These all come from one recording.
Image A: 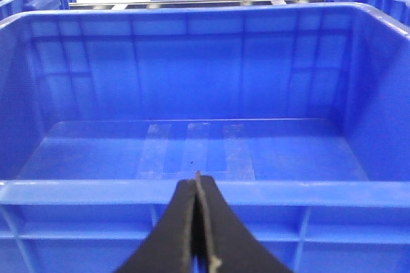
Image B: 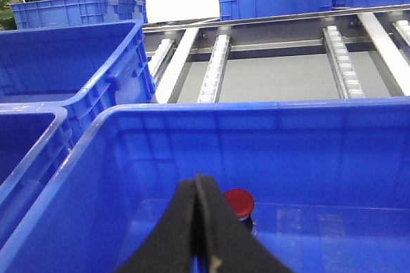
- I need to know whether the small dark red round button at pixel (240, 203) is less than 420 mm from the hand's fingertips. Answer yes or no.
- yes
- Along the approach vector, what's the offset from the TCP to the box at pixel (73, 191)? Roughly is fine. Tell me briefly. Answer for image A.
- Something like 31 mm.
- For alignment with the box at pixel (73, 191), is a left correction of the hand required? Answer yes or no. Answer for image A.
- yes
